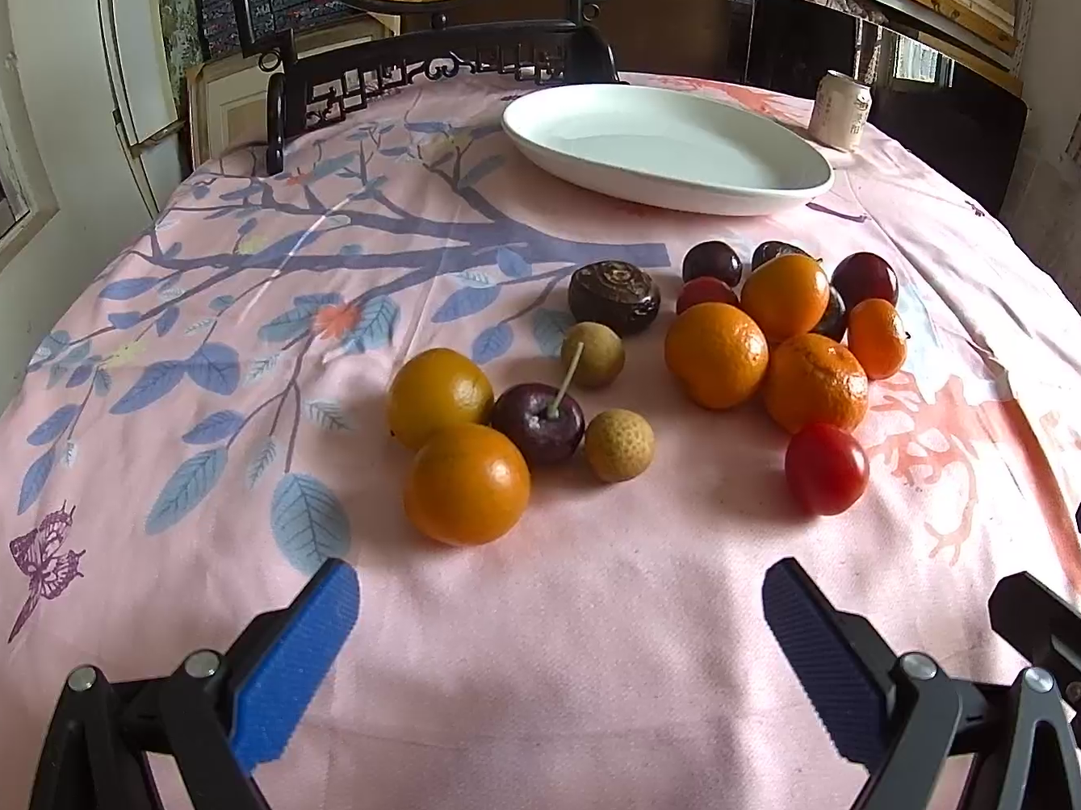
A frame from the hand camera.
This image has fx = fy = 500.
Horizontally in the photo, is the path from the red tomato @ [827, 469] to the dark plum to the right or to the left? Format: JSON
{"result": "left"}
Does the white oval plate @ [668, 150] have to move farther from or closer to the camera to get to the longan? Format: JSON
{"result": "closer"}
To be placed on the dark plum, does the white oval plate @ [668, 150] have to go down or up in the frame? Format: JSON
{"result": "down"}
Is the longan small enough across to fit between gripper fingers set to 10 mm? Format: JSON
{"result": false}
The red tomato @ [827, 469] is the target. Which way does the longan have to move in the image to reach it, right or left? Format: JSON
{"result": "right"}
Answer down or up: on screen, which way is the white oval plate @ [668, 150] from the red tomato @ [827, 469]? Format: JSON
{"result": "up"}
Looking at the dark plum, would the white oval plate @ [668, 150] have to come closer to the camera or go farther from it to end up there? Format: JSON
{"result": "closer"}
